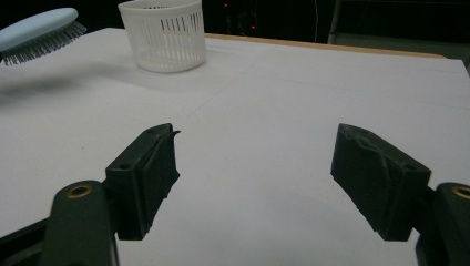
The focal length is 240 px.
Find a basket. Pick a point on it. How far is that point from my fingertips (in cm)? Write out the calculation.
Where the fingertips would meet: pixel (253, 146), depth ~ 11.2 cm
Basket: pixel (163, 23), depth ~ 32.8 cm
Forward = object depth - fingertip depth = 32.8 - 11.2 = 21.6 cm
Right of the fingertips ~ -10.6 cm
Down from the fingertips ~ -15.6 cm
Straight-line distance = sqrt(forward**2 + right**2 + down**2) = sqrt(21.6**2 + (-10.6)**2 + (-15.6)**2) = 28.7 cm
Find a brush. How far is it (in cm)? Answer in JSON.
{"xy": [40, 34], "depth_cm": 30.9}
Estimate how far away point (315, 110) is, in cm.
27.1
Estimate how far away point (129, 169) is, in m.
0.07
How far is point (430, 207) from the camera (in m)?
0.07
